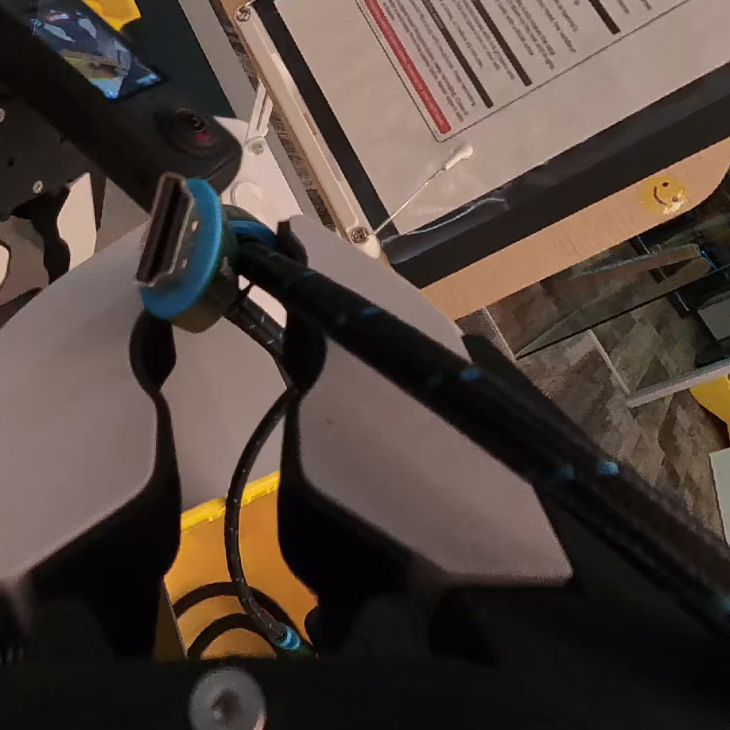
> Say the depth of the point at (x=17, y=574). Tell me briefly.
Maybe 62 mm.
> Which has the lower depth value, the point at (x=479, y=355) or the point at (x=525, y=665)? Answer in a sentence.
The point at (x=525, y=665) is the nearer one.
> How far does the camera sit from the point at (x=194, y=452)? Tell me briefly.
Approximately 430 mm.
